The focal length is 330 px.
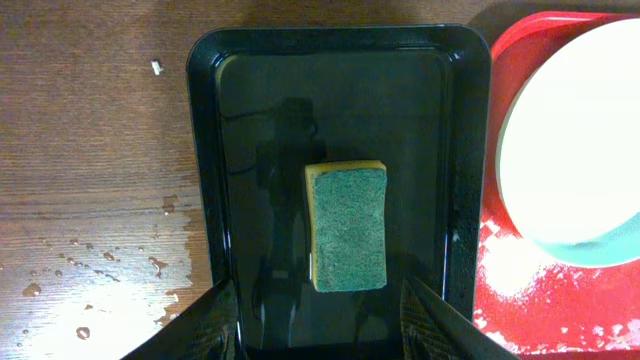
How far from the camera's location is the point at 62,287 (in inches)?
9.99

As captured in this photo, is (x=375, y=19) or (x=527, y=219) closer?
(x=375, y=19)

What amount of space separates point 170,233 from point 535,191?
0.298 meters

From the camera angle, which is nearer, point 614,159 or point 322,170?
point 322,170

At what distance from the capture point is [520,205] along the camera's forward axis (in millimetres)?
268

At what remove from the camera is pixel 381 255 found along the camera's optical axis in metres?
0.240

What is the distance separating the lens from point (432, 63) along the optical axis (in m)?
0.241

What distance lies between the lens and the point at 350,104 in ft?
0.796

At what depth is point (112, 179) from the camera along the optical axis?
24.1 cm

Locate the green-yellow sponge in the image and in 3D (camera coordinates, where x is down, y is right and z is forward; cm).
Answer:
[346, 227], at (3.3, 1.8, 23.1)

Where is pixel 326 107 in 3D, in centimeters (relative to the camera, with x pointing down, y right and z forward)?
(-5.4, 0.4, 24.2)

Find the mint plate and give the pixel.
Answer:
(570, 139)

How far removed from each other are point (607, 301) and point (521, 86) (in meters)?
0.228

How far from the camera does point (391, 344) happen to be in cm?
28.8

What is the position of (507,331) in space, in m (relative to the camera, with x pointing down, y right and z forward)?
(0.139, 0.171, 0.296)

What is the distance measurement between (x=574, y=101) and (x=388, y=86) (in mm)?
152

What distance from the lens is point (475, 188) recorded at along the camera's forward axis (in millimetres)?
230

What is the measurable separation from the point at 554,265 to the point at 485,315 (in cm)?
7.6
